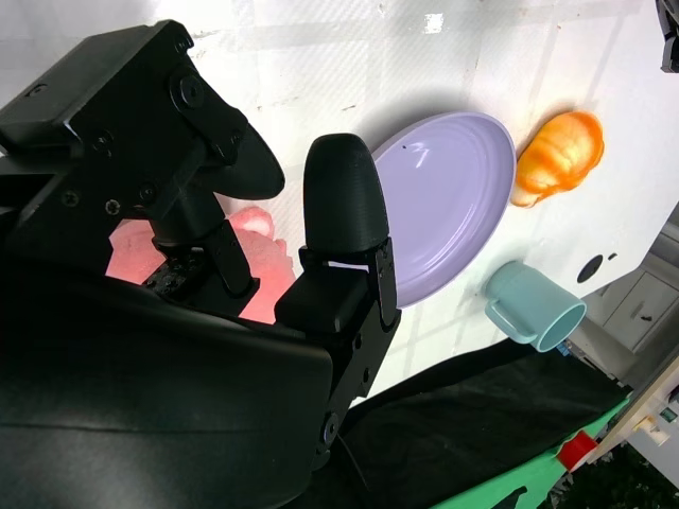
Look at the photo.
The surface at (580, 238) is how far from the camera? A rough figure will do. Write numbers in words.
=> Sixty centimetres.
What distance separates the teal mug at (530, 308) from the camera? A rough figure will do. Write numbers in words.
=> Forty-eight centimetres.
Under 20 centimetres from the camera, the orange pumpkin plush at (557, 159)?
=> No.
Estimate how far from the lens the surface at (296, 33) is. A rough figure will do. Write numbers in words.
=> Twenty-four centimetres.
